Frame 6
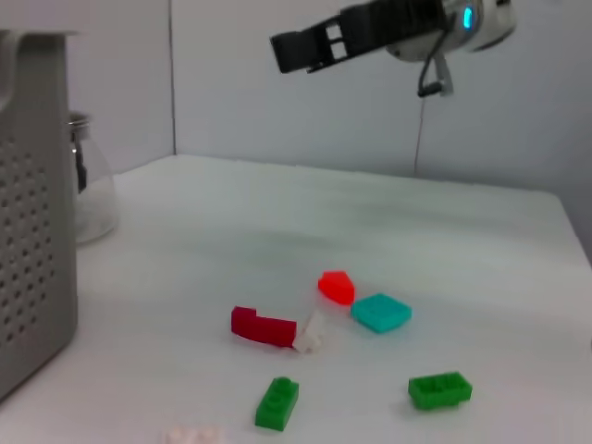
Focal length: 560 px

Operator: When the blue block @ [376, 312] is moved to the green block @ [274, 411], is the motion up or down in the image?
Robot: Down.
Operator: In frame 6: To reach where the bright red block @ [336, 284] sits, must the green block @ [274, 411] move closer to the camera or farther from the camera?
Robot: Farther.
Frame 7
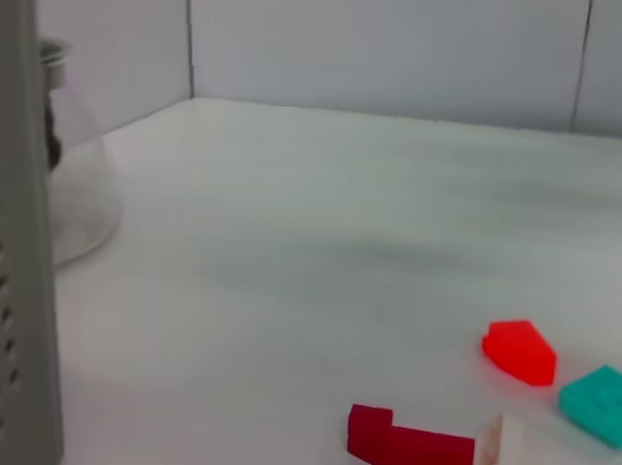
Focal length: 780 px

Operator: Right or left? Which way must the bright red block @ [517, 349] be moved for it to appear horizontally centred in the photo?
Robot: Left.
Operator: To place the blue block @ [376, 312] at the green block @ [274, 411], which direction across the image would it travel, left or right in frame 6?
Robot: Left.
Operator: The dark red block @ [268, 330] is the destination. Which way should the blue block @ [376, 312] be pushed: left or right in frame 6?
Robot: Left.
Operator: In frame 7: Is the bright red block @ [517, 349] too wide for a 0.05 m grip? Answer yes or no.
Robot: No.
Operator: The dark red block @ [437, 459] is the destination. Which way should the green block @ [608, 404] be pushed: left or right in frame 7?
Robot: Left.
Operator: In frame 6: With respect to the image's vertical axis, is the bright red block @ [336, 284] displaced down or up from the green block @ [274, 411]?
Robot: Up.
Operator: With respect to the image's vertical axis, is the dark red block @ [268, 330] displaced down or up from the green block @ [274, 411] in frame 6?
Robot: Up.
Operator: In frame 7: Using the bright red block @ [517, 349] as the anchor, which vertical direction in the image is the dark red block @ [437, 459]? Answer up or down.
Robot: Down.
